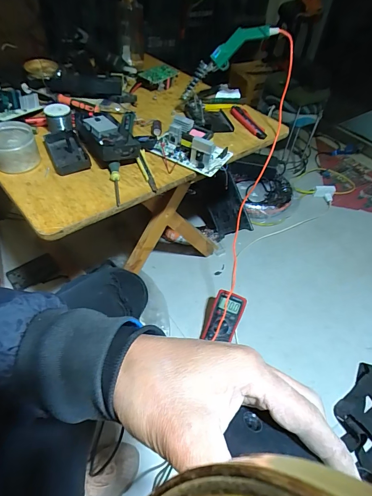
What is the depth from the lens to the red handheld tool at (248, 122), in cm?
80.8
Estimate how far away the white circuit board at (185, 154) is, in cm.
67.6
